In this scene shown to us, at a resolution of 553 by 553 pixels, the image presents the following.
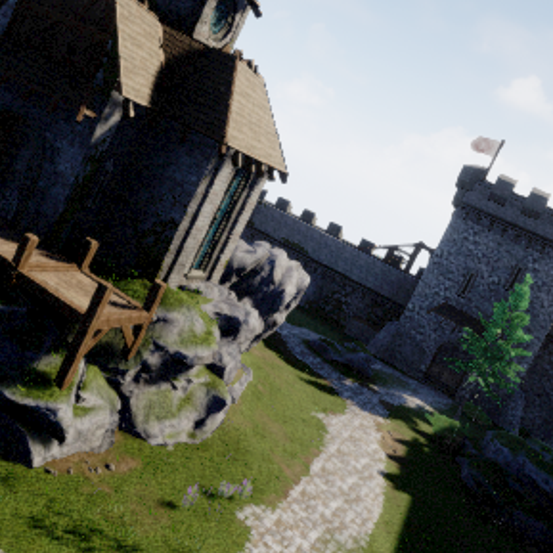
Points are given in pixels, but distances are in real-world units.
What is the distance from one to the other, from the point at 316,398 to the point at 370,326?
21.2 meters

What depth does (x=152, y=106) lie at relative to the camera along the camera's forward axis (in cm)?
2119

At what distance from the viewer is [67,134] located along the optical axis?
65.6 feet

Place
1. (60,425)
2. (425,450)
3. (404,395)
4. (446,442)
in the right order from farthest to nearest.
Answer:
1. (404,395)
2. (446,442)
3. (425,450)
4. (60,425)

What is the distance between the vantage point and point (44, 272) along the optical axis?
1853cm

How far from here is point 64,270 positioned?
63.9 feet

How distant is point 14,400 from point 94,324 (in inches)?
110

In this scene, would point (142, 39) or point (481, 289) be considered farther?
point (481, 289)

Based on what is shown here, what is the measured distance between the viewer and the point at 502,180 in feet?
158

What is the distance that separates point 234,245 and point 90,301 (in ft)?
36.5

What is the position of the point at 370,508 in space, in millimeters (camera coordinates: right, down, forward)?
(3439, 8641, 24508)

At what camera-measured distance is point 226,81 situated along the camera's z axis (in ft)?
73.1

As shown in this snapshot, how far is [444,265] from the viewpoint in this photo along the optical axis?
5045cm

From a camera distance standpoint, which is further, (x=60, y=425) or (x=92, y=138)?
(x=92, y=138)

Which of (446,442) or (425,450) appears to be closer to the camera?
(425,450)

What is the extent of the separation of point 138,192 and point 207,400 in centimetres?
805

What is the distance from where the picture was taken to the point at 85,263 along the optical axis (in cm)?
2025

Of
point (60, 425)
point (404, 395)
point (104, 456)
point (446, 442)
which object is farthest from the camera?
point (404, 395)

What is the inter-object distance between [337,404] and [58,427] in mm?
20194

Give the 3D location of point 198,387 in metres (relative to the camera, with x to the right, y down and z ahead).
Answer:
(-2.87, 3.85, 22.12)

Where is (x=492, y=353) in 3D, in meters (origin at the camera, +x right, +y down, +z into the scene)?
(13.88, 4.74, 41.62)

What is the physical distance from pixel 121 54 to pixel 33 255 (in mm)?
7210

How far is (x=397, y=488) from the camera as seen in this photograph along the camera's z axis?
90.5 feet
